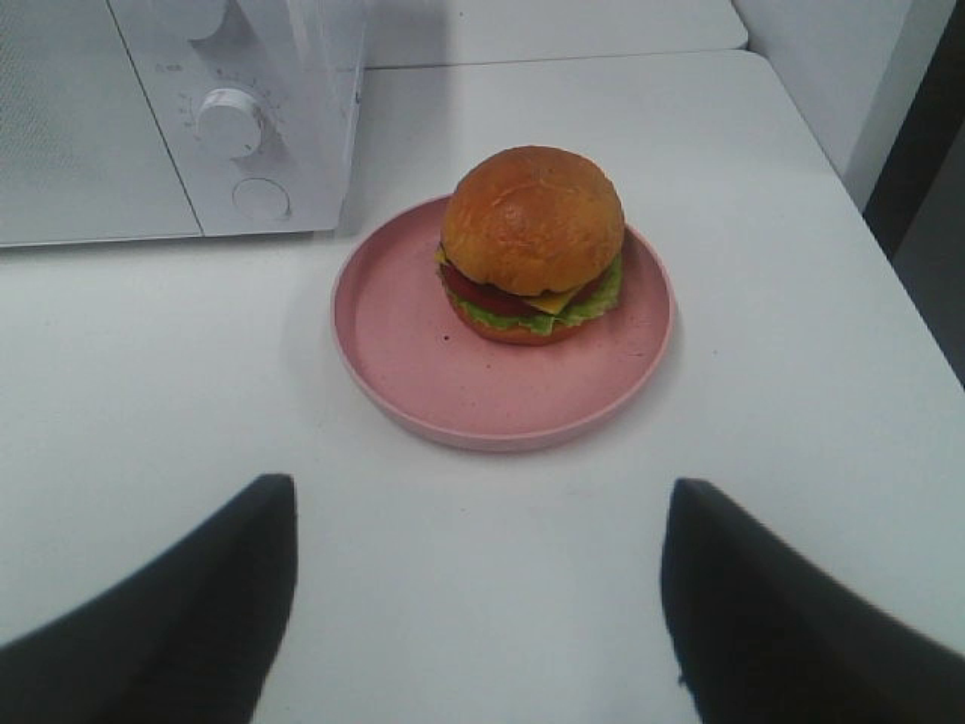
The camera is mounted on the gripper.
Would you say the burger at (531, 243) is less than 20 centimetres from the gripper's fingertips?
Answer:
no
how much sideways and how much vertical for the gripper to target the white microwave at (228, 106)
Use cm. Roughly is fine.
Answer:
13 centimetres left, then 4 centimetres up
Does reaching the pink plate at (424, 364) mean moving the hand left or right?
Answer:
left
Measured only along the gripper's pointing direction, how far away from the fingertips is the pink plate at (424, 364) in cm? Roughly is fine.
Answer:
31 centimetres
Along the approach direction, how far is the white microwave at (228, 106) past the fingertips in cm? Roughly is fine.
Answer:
33 centimetres
